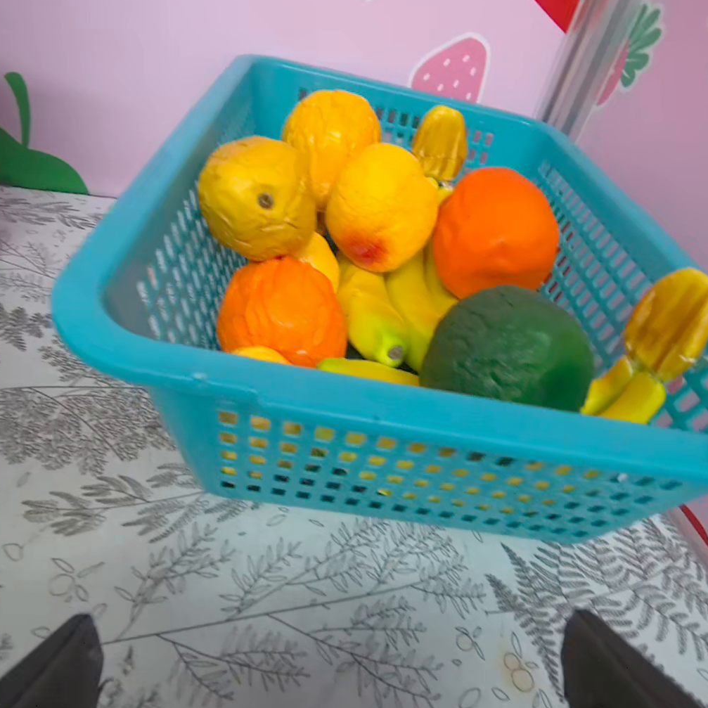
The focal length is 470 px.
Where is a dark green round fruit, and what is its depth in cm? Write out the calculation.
Location: (510, 349)
Opposite edges: (435, 330), (592, 358)
Apparent span = sqrt((592 - 435)^2 + (358 - 330)^2) = 159 px
Real span: about 6.0 cm
Distance = focal length * real span / apparent span = 470 * 6.0 / 159 = 17.7 cm
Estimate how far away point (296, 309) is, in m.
0.219
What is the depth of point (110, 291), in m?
0.140
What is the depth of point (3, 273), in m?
0.297
